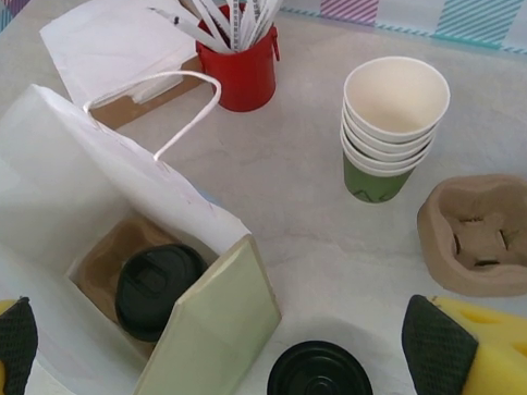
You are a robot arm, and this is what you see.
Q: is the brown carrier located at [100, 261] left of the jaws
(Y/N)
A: Y
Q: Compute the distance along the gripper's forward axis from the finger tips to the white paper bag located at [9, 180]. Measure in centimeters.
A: The white paper bag located at [9, 180]: 23.0 cm.
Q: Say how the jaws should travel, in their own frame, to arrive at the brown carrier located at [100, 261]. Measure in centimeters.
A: The TCP reaches the brown carrier located at [100, 261] after a tool-frame translation of 13.1 cm left, 25.2 cm down and 32.2 cm forward.
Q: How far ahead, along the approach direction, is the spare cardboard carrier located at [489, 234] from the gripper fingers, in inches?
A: The spare cardboard carrier located at [489, 234]: 10.9 in.
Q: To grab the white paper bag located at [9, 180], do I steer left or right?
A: Pretty sure it's left.
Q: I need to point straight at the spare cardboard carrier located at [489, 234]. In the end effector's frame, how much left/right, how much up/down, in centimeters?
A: Shift 27.2 cm right and 17.9 cm down.
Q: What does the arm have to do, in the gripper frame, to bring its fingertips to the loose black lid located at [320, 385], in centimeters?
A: You'd move 9.6 cm right, 28.1 cm down and 18.7 cm forward.
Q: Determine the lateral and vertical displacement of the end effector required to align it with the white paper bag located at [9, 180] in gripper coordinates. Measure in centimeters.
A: The in-plane displacement from the gripper axis to the white paper bag located at [9, 180] amounts to 16.4 cm left and 9.3 cm down.
